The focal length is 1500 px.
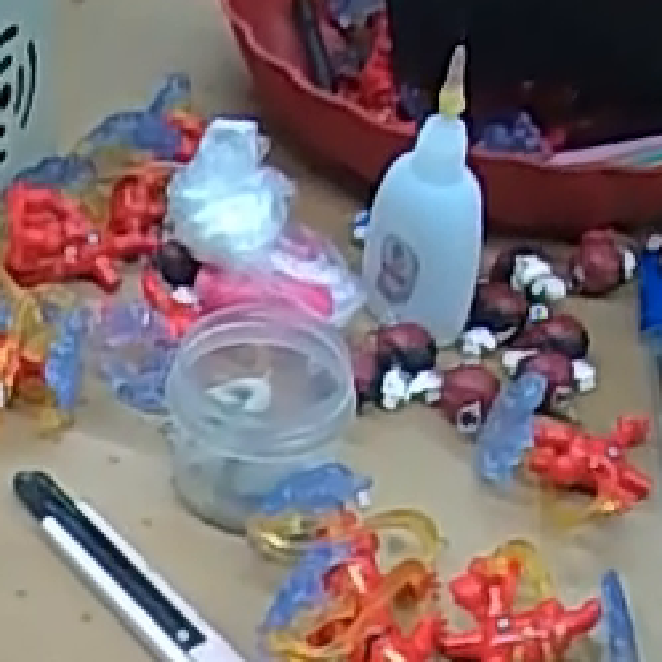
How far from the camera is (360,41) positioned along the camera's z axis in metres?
0.64

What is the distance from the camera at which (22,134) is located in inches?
21.63

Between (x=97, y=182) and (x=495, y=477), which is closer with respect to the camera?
(x=495, y=477)

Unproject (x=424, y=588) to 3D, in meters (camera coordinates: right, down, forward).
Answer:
(0.026, 0.073, 0.423)

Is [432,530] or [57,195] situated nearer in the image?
[432,530]

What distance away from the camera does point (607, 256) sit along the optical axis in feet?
1.84

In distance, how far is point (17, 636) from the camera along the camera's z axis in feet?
1.33

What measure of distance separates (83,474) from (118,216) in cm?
12.3

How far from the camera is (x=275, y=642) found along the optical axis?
38.7cm

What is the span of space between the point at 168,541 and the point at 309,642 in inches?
2.84

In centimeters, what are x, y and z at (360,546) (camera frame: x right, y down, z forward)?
(0.8, 6.1, 42.2)

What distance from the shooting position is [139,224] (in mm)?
548

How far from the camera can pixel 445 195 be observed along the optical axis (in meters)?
0.49

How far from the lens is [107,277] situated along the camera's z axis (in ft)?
1.74

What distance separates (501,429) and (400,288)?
74 millimetres

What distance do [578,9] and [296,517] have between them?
0.793 ft

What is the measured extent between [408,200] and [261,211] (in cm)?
5.0

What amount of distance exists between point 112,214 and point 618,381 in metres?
0.19

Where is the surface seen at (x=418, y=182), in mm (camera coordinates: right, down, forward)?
(29, -49, 494)

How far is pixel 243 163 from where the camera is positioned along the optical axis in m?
0.52

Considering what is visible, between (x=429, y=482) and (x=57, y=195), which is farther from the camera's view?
(x=57, y=195)
